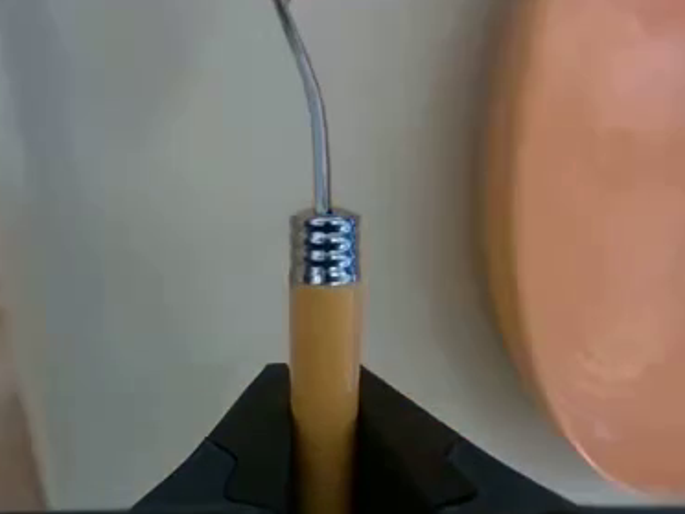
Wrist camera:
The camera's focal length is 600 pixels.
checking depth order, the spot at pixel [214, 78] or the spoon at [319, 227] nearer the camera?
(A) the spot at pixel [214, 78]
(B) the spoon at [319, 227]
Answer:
(B) the spoon at [319, 227]
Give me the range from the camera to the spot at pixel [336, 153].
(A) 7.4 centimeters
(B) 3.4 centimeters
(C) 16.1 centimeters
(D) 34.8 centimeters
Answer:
(C) 16.1 centimeters
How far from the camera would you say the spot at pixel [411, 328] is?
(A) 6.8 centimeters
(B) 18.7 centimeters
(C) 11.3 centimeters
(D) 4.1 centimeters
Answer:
(B) 18.7 centimeters
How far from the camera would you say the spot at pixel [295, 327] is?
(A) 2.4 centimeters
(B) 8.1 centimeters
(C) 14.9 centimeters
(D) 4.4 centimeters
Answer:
(B) 8.1 centimeters
